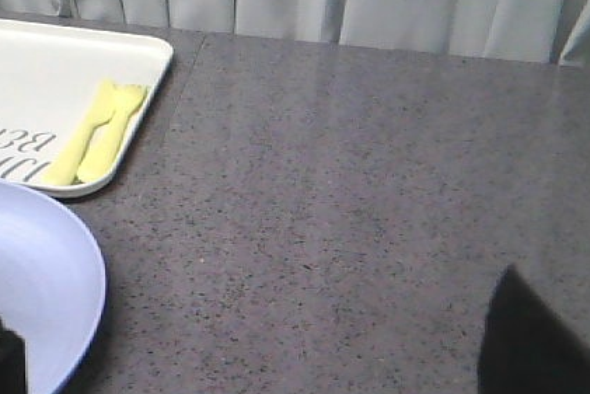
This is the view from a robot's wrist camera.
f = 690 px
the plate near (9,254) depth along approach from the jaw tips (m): 0.283
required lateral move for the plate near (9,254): left
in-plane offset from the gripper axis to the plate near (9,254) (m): 0.144 left; 0.128 down
